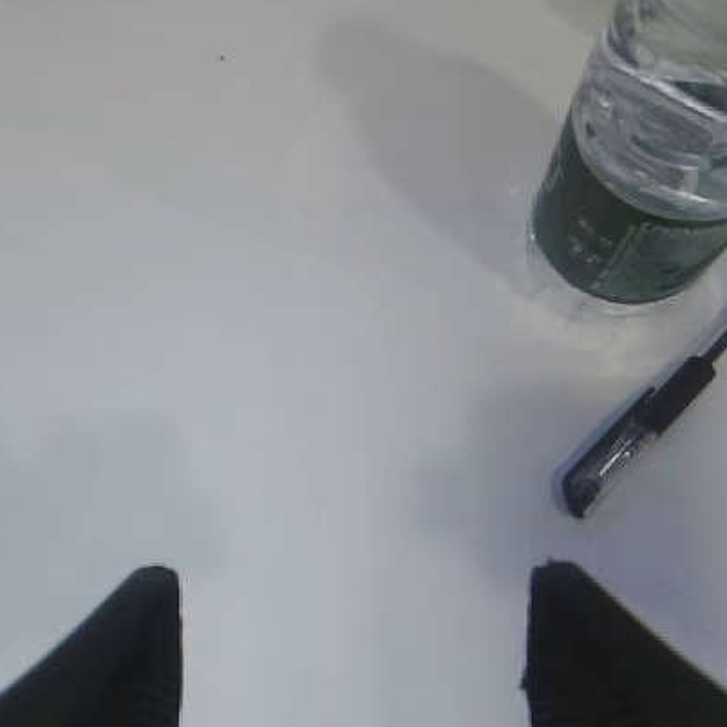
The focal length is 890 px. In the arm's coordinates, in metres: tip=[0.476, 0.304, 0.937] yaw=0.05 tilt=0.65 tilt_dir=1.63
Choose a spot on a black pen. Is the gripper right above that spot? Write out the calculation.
Black pen: at (659, 405)
Spot straight below the gripper: (348, 643)
Gap right in the image ≈ 0.102 m
Gap up in the image ≈ 0.076 m
Image right, in the arm's axes = (cos(yaw), sin(yaw)) = (cos(0.05), sin(0.05)) = (0.999, 0.050)
Image up, in the arm's axes = (-sin(yaw), cos(yaw)) = (-0.050, 0.999)
Move = gap right · image right + gap up · image up = 0.102 · (0.999, 0.050) + 0.076 · (-0.050, 0.999) = (0.098, 0.081) m
Goal = tip + move = (0.476, 0.304) + (0.098, 0.081) = (0.574, 0.385) m
Length of the move = √(0.098² + 0.081²) = 0.127 m
Lined up (within 0.02 m)? 0.127 ≥ 0.02, so no
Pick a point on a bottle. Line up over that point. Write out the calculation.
Bottle: at (711, 89)
Spot straight below the gripper: (348, 643)
Gap right in the image ≈ 0.077 m
Gap up in the image ≈ 0.114 m
Image right, in the arm's axes = (cos(yaw), sin(yaw)) = (cos(0.05), sin(0.05)) = (0.999, 0.050)
Image up, in the arm's axes = (-sin(yaw), cos(yaw)) = (-0.050, 0.999)
Move = gap right · image right + gap up · image up = 0.077 · (0.999, 0.050) + 0.114 · (-0.050, 0.999) = (0.071, 0.118) m
Goal = tip + move = (0.476, 0.304) + (0.071, 0.118) = (0.547, 0.422) m
Length of the move = √(0.071² + 0.118²) = 0.138 m
Lined up before moving (within 0.02 m)? 0.138 ≥ 0.02, so no
